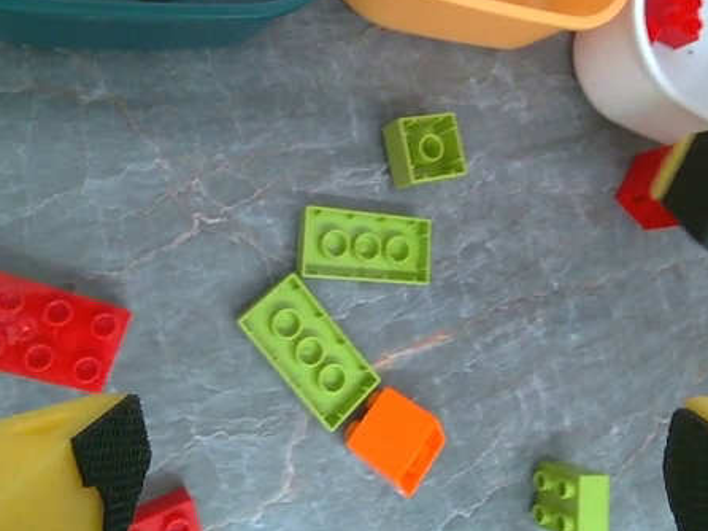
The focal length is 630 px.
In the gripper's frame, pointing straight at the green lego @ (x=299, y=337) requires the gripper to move down.
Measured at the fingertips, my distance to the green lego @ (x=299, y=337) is 18.6 centimetres.
